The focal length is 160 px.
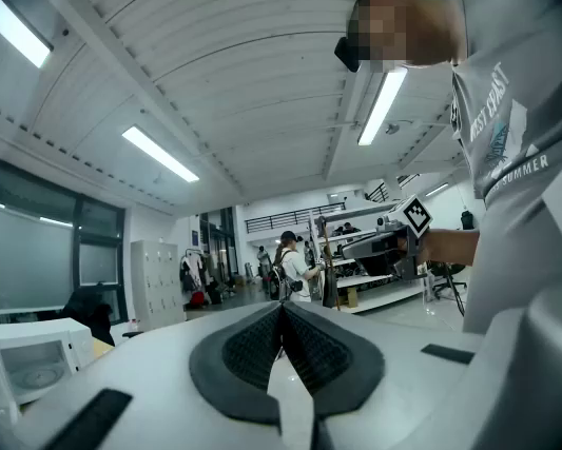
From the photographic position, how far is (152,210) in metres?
3.011

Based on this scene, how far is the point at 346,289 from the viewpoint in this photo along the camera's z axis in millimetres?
2707

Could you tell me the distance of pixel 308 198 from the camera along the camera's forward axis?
4.931 metres

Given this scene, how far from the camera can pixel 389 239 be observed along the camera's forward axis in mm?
264

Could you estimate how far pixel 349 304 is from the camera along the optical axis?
8.136 ft

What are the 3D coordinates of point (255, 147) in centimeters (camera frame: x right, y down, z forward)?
(-38.7, -119.7, 227.3)

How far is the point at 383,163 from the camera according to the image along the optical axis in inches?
129.60

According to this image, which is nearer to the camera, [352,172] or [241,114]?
[241,114]

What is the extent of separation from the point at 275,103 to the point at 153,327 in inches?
149.77

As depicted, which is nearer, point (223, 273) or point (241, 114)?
point (241, 114)

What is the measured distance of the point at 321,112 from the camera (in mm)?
1780

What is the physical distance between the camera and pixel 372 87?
132.6cm

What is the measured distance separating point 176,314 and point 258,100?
3.839 metres

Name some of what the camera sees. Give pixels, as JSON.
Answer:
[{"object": "microwave", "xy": [31, 359]}]

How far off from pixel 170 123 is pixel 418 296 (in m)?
4.630

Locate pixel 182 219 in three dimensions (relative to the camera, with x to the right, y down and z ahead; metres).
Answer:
(-2.741, -0.144, 4.043)

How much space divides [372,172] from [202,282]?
5054 mm

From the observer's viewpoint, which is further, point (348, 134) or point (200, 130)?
point (348, 134)
